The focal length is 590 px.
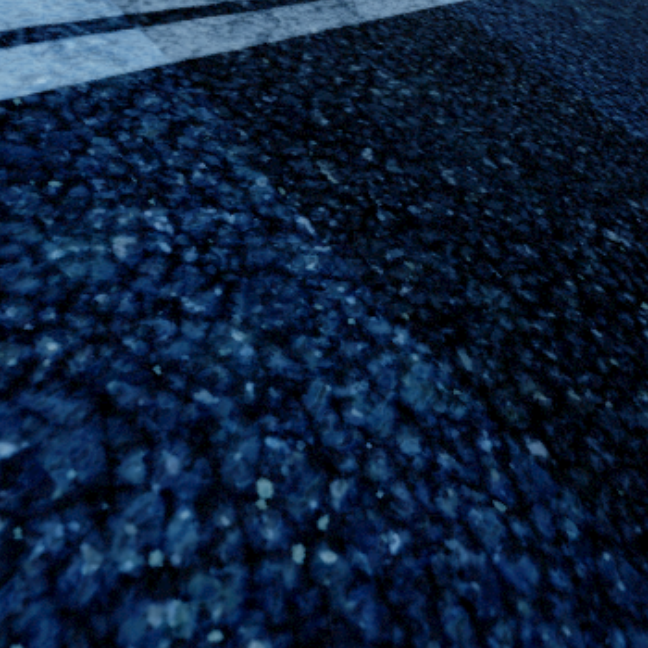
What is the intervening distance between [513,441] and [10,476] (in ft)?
2.54

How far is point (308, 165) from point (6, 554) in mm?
998

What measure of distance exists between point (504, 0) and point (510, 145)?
1.76 meters

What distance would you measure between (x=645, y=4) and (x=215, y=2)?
411cm

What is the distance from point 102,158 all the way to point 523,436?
0.93m

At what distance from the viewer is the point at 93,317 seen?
0.89 m

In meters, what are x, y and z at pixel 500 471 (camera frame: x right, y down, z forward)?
(0.27, 0.22, 1.01)

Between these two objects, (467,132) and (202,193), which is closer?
(202,193)

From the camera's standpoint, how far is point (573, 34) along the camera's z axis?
3091 millimetres

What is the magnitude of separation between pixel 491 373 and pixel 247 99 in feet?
2.95

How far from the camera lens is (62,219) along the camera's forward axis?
982 mm

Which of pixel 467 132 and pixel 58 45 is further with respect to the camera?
pixel 467 132

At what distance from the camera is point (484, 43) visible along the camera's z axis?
8.09 feet

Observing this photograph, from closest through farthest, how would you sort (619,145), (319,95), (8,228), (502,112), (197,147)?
(8,228) < (197,147) < (319,95) < (502,112) < (619,145)

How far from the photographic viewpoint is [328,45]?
1.88 m

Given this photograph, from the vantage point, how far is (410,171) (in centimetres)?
153

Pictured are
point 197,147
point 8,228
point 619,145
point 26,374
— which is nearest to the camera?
point 26,374

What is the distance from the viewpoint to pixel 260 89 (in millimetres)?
1524

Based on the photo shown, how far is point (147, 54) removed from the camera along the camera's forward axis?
143cm

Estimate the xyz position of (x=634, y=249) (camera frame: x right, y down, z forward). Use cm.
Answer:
(84, -22, 169)

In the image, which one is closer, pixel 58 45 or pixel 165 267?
pixel 165 267

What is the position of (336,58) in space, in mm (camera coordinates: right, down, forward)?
(37, -867, 1833)

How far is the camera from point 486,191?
1.60 metres
